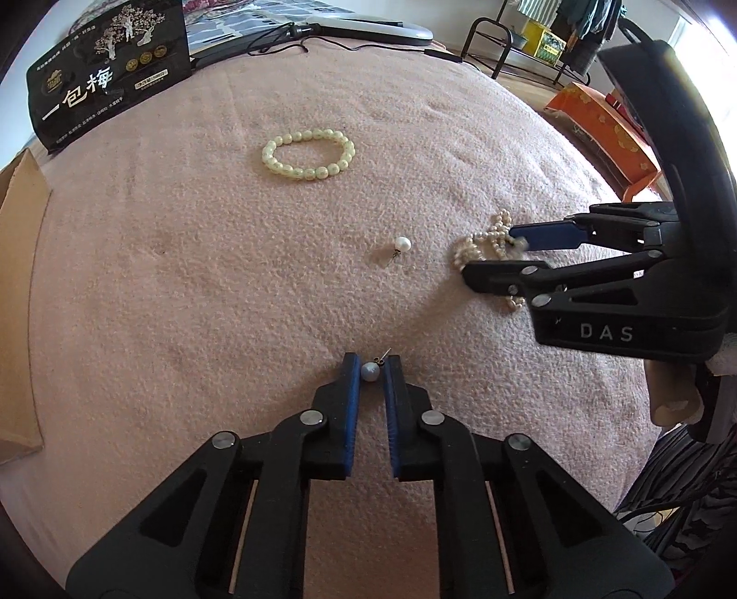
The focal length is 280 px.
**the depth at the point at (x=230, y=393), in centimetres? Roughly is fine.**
I'd estimate 11 centimetres.

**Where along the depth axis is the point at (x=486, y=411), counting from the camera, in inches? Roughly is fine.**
It's about 5 inches away.

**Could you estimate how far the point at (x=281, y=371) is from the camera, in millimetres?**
The camera is 115 millimetres from the point at (x=281, y=371).

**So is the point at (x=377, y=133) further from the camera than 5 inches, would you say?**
Yep

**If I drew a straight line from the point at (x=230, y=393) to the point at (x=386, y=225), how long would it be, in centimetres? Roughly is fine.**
12 centimetres or so.

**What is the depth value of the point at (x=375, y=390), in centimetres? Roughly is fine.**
The camera is 12 centimetres from the point at (x=375, y=390).

